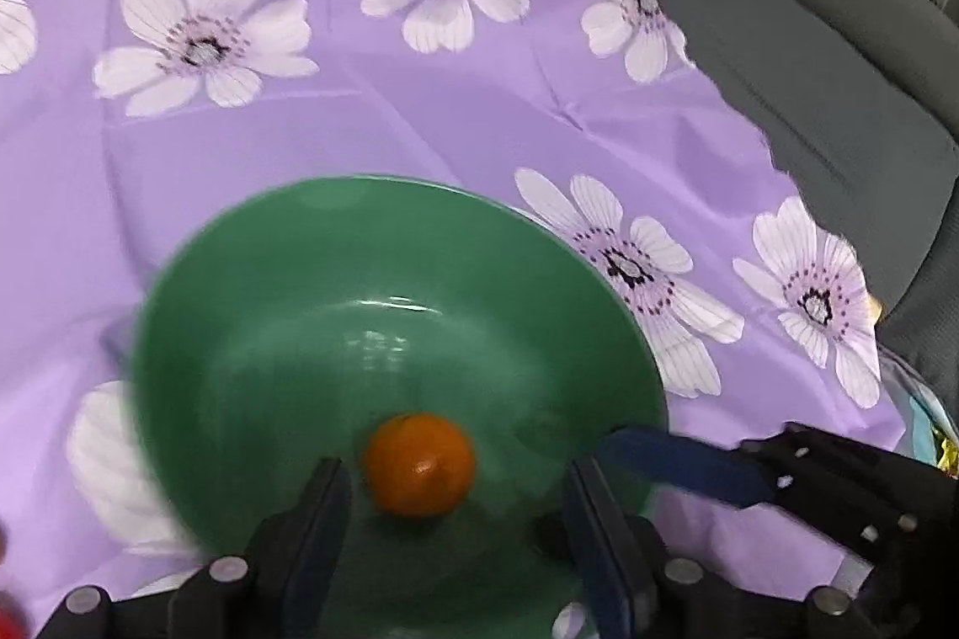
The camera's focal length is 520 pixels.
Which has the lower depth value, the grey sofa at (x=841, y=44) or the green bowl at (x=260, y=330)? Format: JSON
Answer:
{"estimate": "green bowl"}
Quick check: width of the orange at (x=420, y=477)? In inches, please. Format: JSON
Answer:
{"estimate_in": 1.8}
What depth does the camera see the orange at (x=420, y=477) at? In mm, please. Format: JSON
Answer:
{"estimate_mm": 196}
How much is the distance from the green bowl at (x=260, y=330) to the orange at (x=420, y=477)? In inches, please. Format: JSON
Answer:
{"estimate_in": 4.3}
